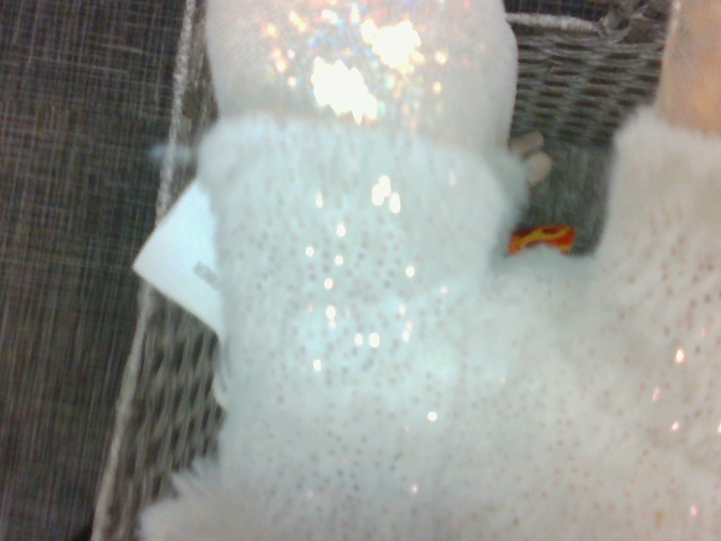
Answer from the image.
<question>what depth is the surface at (117, 59) at</question>
<answer>about 0.418 metres</answer>
<question>In this picture, how far from the camera is the surface at (47, 209)?</question>
<answer>about 0.429 metres</answer>
<question>How far back from the lens is the surface at (26, 62)?</question>
<answer>about 0.425 metres</answer>
<question>what depth is the surface at (32, 44) at</question>
<answer>about 0.424 metres</answer>
<question>need distance the surface at (66, 87) to the surface at (18, 346)</question>
<answer>about 0.149 metres</answer>
<question>Find the depth of the surface at (66, 87).</question>
<answer>about 0.423 metres</answer>
<question>Can you tell how far the surface at (18, 346) is from the camera?</question>
<answer>about 0.433 metres</answer>
